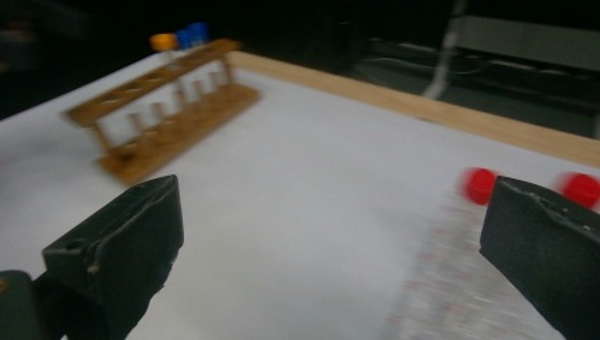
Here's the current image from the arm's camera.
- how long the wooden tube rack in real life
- roughly 19.3 centimetres
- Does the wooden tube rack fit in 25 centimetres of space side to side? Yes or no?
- yes
